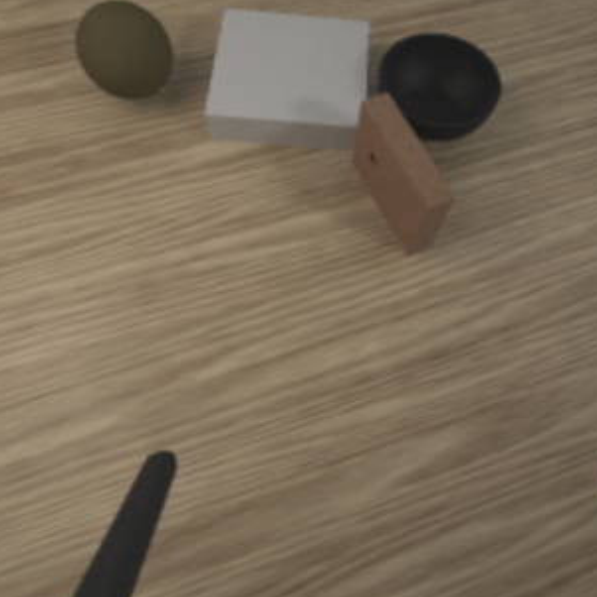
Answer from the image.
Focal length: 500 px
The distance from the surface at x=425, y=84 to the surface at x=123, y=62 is 231 millimeters.
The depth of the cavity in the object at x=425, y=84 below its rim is 34 millimeters.
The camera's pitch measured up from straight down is 22°.
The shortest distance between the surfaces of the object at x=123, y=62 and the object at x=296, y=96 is 30 millimeters.
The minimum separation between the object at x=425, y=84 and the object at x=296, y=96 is 8 millimeters.
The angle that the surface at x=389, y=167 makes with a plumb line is 1°.
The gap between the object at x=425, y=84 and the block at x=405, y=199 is 14 millimeters.
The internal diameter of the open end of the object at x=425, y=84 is 86 millimeters.
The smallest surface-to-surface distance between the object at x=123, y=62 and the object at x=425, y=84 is 155 millimeters.
